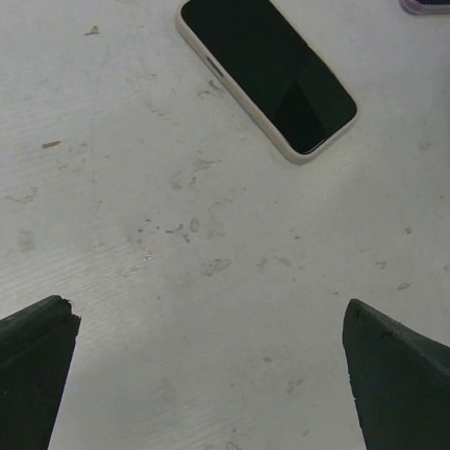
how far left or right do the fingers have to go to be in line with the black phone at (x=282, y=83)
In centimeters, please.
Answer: 4.9 centimeters to the right
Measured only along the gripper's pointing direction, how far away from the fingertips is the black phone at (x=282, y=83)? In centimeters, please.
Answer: 23.2 centimeters
